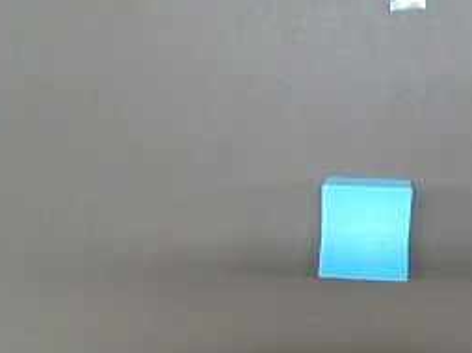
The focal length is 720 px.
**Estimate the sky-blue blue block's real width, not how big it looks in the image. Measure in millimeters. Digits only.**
56

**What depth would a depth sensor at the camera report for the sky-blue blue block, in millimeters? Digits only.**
463

